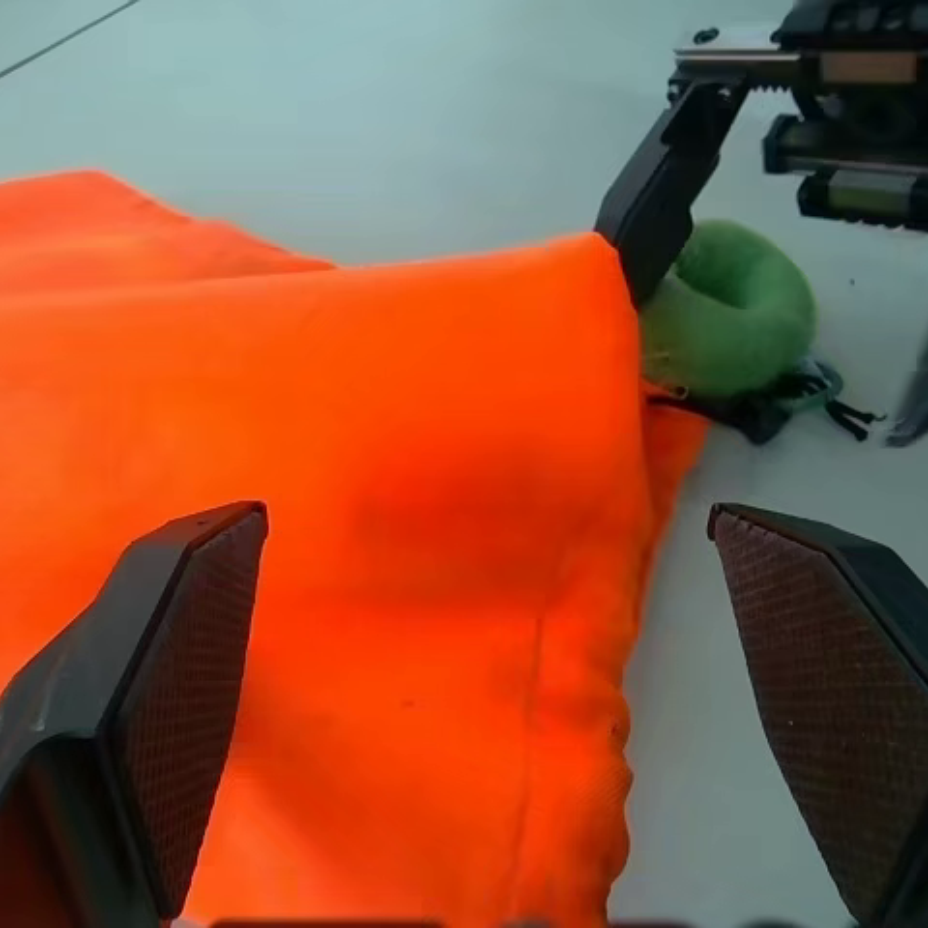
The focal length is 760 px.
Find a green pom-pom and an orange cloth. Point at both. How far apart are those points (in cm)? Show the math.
Green pom-pom: pixel (727, 319), depth ≈ 19.6 cm
Orange cloth: pixel (445, 716), depth ≈ 12.0 cm
Difference across the image ≈ 10.9 cm
Depth difference = 19.6 - 12.0 = 7.6 cm
Straight-line distance = sqrt(difference across the image^2 + depth difference^2) = sqrt(10.9^2 + 7.6^2) = 13.3 cm
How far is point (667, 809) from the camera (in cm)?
12.5
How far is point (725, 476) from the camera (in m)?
0.19
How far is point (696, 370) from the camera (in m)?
0.20
